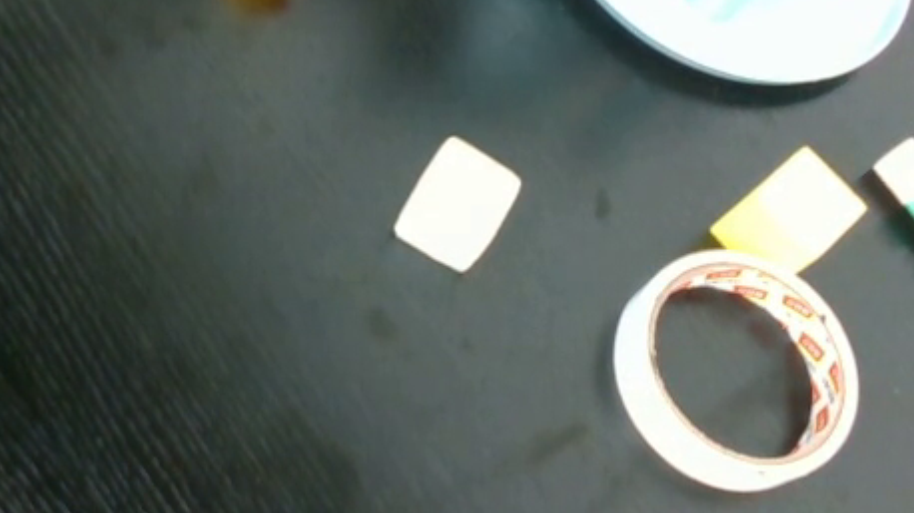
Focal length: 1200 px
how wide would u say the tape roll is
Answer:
Probably around 9.3 cm.
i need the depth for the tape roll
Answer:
48.6 cm.
